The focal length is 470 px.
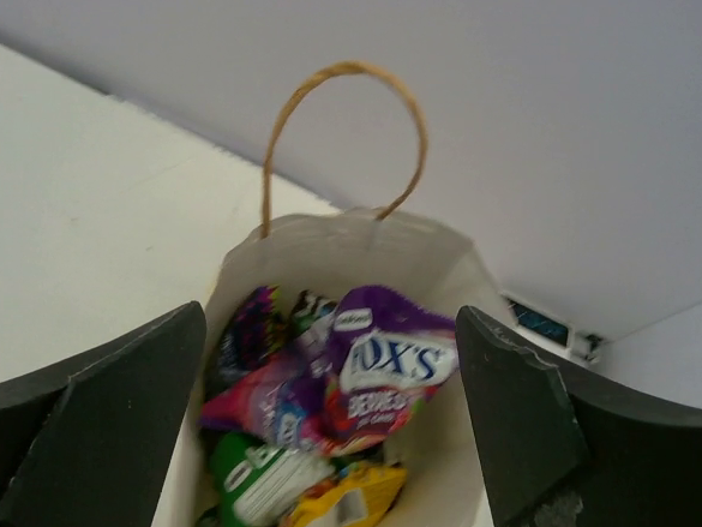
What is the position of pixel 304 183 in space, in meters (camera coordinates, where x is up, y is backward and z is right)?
(0.103, -0.603, -0.060)

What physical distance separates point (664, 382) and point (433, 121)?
0.363 m

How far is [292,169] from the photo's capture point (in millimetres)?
592

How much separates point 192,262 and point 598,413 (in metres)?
0.503

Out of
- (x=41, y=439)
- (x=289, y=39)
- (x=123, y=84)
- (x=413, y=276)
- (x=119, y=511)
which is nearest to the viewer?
(x=41, y=439)

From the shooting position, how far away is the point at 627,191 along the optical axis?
425mm

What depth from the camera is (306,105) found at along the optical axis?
0.494m

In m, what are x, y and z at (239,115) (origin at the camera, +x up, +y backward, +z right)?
(0.172, -0.546, -0.130)

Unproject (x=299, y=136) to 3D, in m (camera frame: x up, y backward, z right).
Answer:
(0.145, -0.536, -0.059)

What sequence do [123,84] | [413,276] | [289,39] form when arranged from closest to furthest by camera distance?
[413,276] < [289,39] < [123,84]

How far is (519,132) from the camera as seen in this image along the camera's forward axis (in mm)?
419

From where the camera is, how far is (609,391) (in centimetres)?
8.2

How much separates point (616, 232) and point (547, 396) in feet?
1.478

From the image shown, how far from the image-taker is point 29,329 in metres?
0.452

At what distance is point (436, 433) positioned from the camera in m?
0.322

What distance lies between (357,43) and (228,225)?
0.837 feet

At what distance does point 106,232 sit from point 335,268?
322mm

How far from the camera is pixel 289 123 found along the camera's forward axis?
525 millimetres

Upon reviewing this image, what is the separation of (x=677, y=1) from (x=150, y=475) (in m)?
0.383

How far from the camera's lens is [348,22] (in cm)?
39.6

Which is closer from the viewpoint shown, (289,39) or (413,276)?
(413,276)

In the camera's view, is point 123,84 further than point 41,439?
Yes

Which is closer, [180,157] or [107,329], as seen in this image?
[107,329]
